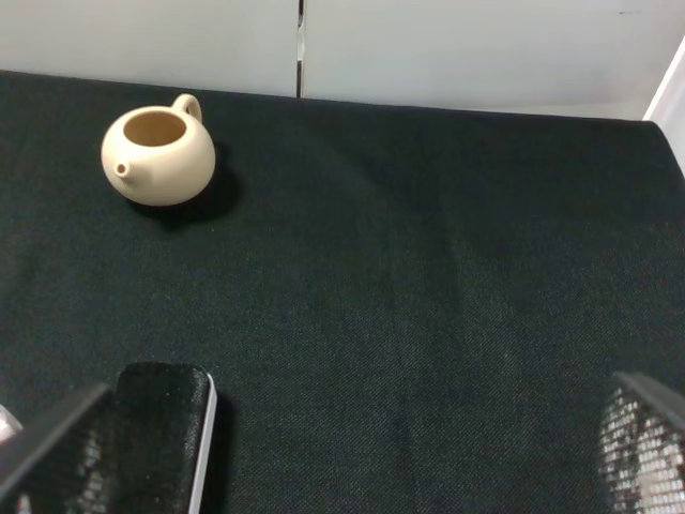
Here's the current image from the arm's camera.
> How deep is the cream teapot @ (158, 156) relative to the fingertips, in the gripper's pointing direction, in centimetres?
37.9 cm
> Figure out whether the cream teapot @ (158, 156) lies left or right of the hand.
left
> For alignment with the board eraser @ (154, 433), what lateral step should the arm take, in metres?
left: 0.102 m
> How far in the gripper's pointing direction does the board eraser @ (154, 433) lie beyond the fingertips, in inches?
8.0 in
